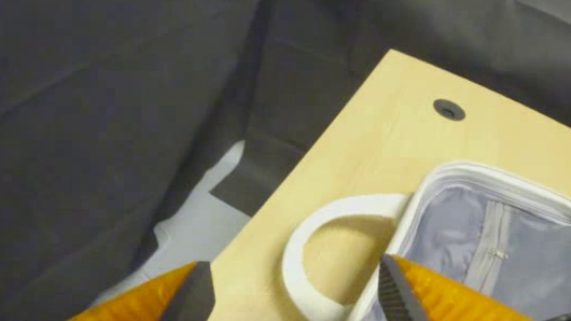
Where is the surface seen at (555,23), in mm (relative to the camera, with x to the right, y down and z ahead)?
(686, -369, 606)

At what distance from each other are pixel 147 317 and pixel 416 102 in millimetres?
573

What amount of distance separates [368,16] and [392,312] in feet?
3.171

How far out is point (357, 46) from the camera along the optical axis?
0.984 m

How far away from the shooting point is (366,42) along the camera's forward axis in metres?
0.957

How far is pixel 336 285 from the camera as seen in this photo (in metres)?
0.295

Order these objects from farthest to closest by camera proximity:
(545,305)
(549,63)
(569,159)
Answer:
1. (549,63)
2. (569,159)
3. (545,305)

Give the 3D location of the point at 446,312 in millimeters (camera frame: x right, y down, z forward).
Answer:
(52, 59, 95)

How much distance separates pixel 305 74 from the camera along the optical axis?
1.156m

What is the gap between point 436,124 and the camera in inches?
20.69

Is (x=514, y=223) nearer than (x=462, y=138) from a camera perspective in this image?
Yes

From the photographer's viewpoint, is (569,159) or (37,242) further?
(37,242)

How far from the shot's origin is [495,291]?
0.254 m

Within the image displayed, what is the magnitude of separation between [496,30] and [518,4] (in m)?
0.106

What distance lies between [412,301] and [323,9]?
1.033m

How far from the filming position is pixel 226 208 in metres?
1.363

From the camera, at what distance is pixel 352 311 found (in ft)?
0.733

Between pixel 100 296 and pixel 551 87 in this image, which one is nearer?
pixel 551 87

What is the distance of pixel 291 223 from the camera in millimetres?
342

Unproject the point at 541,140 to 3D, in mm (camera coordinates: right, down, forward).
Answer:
(489, -27, 530)

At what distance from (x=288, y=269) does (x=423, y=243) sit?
0.126 metres

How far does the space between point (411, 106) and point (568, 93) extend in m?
0.576

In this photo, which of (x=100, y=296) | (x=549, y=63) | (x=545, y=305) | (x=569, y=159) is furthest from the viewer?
(x=100, y=296)
